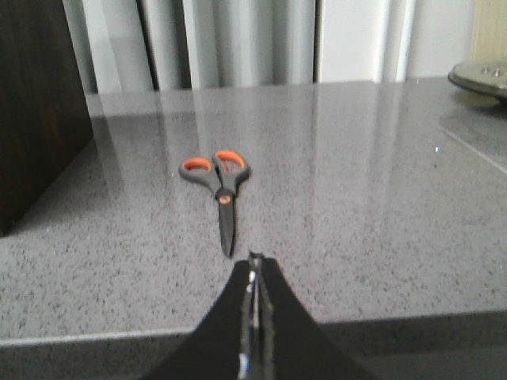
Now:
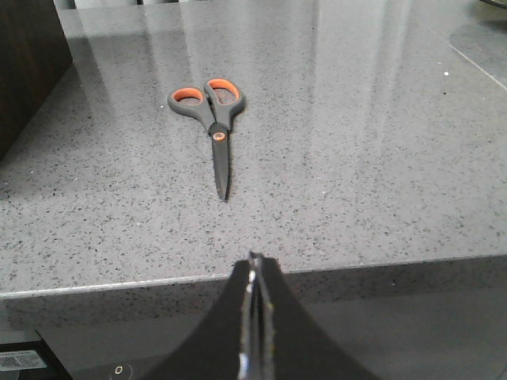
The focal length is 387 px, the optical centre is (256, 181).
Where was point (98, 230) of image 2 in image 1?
[107, 283]
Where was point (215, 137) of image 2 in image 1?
[221, 200]
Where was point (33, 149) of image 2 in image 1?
[51, 210]
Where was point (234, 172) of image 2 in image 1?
[238, 232]
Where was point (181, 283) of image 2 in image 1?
[184, 334]
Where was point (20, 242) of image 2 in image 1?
[32, 294]
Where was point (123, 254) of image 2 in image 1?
[129, 305]
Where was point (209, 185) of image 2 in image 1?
[214, 243]
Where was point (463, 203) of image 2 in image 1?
[458, 262]
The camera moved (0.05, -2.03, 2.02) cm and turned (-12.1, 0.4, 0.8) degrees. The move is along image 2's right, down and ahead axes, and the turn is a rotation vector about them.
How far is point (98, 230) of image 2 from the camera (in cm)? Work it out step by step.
Same point in image 1: (107, 283)
Lens distortion: small
Corrected for the turn = (107, 283) rotated by (12.1, -0.4, -0.8) degrees = (110, 201)
Disparity in y = 201 - 230 = -29 px
Pixels from centre = 201 - 181 = 20 px
Depth = (focal length × move down - pixels from centre × move ahead) / disparity = (387 × (-2.03) - 20 × 2.02) / (-29) = (-785.61 - 40.4) / (-29) = -826.01 / (-29) = 28.5 cm
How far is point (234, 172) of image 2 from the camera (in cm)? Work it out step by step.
Same point in image 1: (238, 232)
Lens distortion: small
Corrected for the turn = (238, 232) rotated by (12.1, -0.4, -0.8) degrees = (236, 150)
Disparity in y = 150 - 172 = -22 px
Pixels from centre = 150 - 181 = -31 px
Depth = (focal length × move down - pixels from centre × move ahead) / disparity = (387 × (-2.03) - (-31) × 2.02) / (-22) = (-785.61 - (-62.62)) / (-22) = -722.99 / (-22) = 32.9 cm
